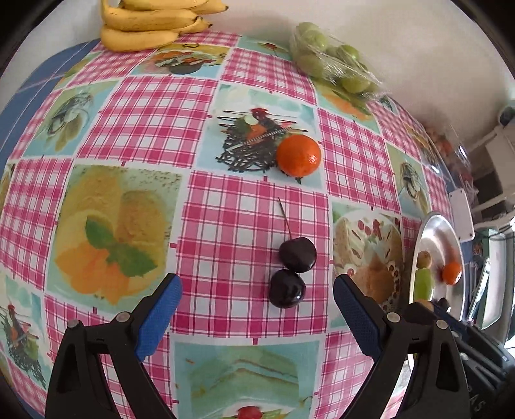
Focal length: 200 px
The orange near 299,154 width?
About 0.036m.
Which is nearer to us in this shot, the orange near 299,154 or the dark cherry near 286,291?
That would be the dark cherry.
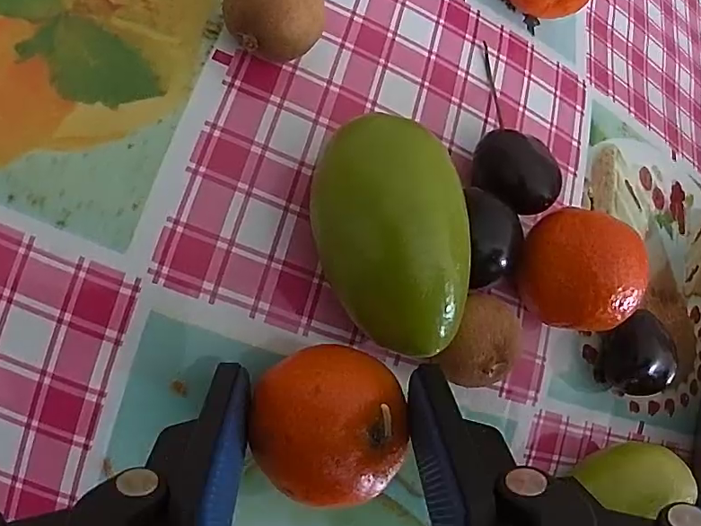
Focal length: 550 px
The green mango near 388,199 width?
About 0.035m.
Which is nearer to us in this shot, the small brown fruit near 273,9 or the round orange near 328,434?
That would be the round orange.
